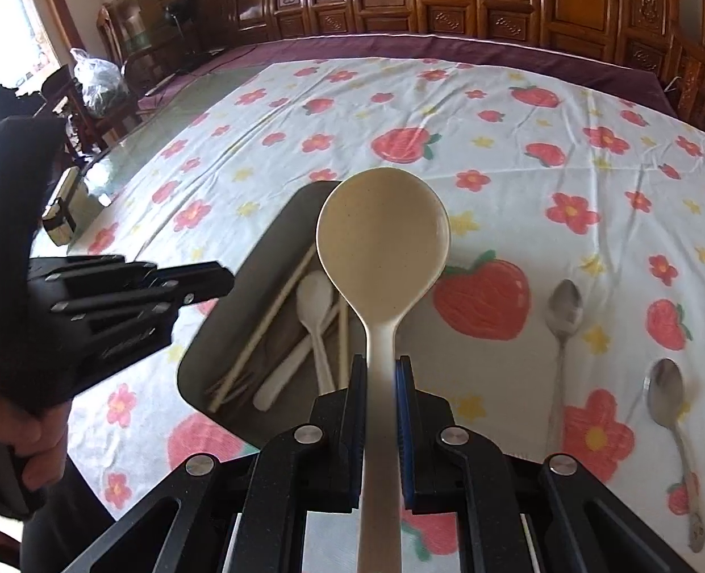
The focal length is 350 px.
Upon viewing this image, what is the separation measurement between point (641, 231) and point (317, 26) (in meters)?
1.458

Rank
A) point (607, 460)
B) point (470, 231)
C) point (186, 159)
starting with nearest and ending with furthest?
1. point (607, 460)
2. point (470, 231)
3. point (186, 159)

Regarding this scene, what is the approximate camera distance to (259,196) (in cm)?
38.8

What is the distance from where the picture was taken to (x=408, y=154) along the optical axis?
0.379m

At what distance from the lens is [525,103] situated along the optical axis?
414 mm

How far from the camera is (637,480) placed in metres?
0.150

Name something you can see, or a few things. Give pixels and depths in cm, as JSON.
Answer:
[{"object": "beige ladle", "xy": [383, 239], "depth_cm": 13.7}]

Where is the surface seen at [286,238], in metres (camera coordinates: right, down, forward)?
(-0.057, -0.040, 0.292)

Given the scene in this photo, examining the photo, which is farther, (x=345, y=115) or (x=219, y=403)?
(x=345, y=115)

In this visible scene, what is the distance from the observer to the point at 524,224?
29.0 cm

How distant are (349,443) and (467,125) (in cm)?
42.6

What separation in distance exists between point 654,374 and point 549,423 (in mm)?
88

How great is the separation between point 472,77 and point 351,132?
249 mm

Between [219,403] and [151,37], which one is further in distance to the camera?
[151,37]

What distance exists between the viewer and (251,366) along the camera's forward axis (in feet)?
0.859

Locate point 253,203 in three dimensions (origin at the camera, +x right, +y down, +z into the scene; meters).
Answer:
(-0.115, -0.094, 0.383)

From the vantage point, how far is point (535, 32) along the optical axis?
2.635 feet

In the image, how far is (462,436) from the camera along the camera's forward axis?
0.077 meters
